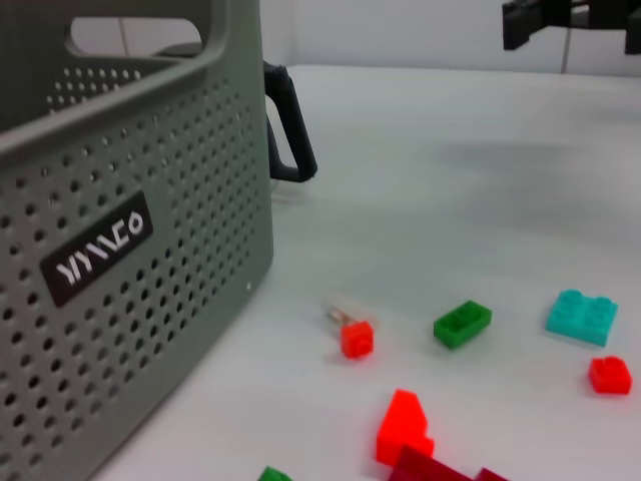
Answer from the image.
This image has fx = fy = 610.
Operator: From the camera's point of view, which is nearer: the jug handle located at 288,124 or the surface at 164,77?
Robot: The surface at 164,77
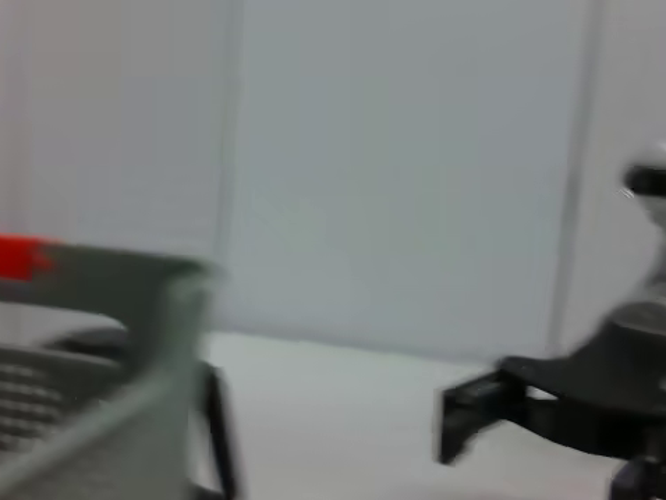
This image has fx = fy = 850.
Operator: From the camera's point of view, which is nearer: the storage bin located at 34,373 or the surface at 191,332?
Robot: The surface at 191,332
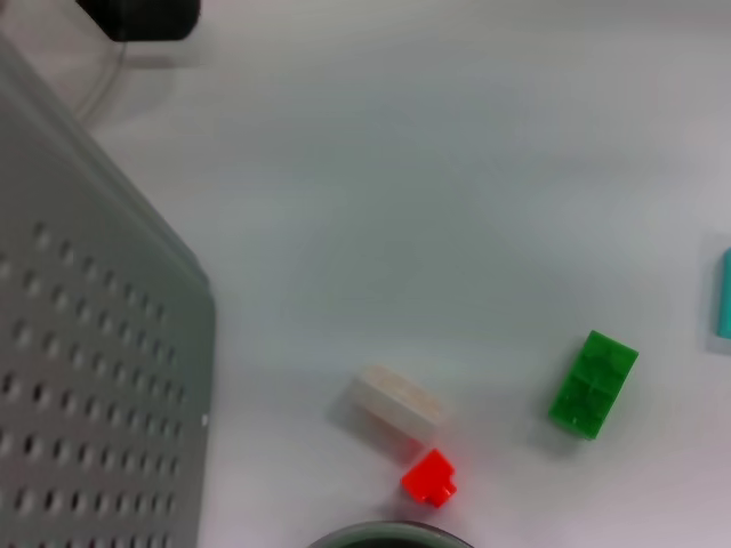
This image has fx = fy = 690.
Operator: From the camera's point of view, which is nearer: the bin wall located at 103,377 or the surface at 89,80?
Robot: The bin wall located at 103,377
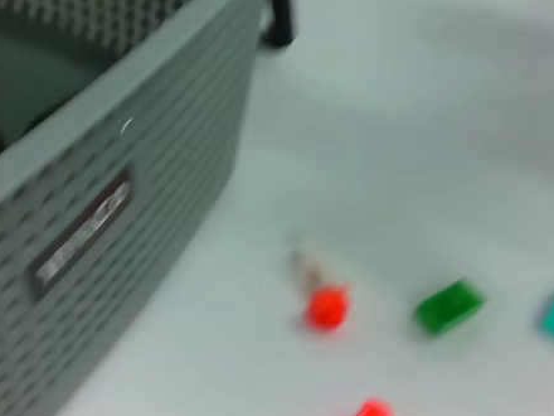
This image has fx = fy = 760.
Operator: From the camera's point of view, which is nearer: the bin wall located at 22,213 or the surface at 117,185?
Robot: The bin wall located at 22,213
